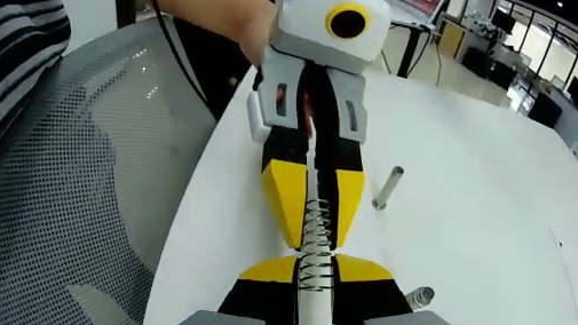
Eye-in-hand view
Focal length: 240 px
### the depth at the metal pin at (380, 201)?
about 25.4 centimetres

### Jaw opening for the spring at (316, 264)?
about 1.5 centimetres

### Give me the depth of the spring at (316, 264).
about 11.6 centimetres

